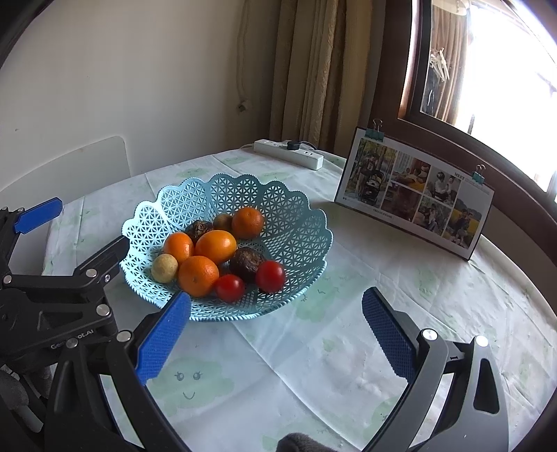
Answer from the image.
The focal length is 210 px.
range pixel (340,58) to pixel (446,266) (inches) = 28.8
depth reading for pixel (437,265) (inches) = 10.4
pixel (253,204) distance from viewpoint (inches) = 11.4
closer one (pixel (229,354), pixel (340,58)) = pixel (229,354)
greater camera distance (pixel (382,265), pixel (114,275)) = pixel (382,265)
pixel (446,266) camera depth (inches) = 10.3
